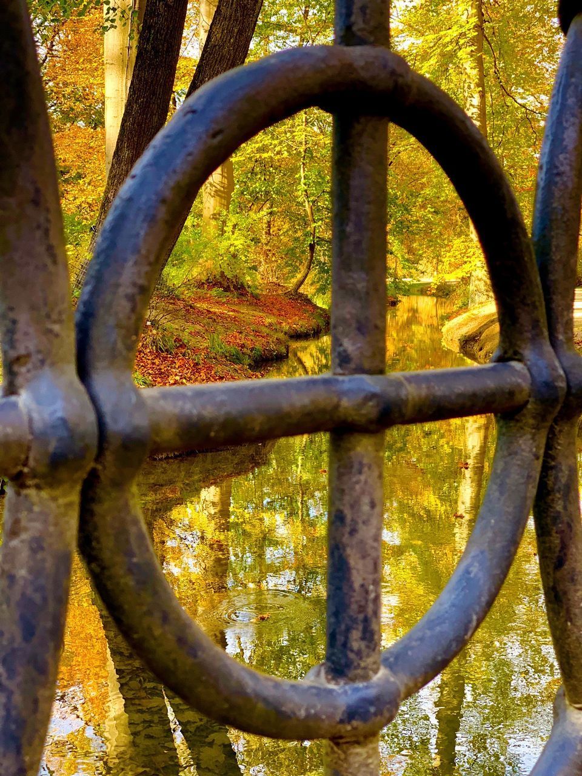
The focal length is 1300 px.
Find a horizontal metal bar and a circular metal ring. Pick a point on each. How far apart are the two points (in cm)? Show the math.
Horizontal metal bar: at (324, 405), depth ≈ 45.7 cm
Circular metal ring: at (128, 414), depth ≈ 44.9 cm
Difference in the image plane ≈ 6.8 cm
Depth difference = 45.7 − 44.9 = 0.8 cm
Straight-line distance = √(difference in the image plane² + depth difference²) = √(6.8² + 0.8²) = 6.8 cm
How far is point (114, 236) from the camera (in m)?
0.45
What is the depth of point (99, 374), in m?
0.45
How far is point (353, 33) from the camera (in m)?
0.46
